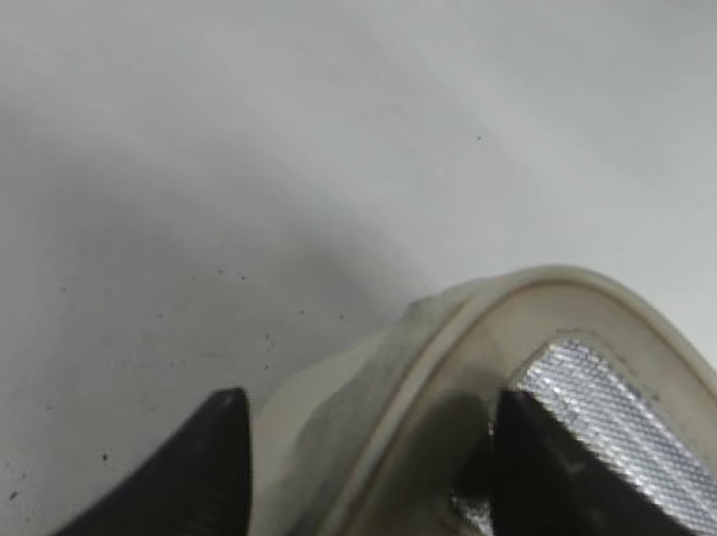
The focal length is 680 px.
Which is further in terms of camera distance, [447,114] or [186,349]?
[447,114]

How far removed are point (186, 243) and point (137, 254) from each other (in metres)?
0.019

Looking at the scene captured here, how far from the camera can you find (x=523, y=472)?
3.94 inches

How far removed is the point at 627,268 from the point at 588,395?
0.703 ft

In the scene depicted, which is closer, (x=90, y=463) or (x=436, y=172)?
(x=90, y=463)

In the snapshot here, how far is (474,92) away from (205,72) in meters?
0.131

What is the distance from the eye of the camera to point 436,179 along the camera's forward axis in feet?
1.052

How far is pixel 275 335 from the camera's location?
281mm

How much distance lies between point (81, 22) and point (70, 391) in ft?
0.514

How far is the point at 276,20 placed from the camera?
31.9 centimetres

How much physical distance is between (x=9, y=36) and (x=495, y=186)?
224 mm

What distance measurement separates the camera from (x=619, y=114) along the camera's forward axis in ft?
1.179

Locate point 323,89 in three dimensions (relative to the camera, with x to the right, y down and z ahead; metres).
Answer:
(-0.016, -0.083, 0.316)

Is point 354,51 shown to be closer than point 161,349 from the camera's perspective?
No

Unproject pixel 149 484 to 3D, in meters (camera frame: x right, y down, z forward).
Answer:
(-0.026, 0.027, 0.086)

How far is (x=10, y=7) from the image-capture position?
28.8cm

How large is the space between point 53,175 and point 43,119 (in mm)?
25

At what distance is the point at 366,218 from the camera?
30.5 cm

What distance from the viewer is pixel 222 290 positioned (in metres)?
0.279

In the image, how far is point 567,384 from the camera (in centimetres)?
14.0

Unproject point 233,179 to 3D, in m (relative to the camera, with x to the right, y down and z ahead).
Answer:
(-0.054, -0.038, 0.293)
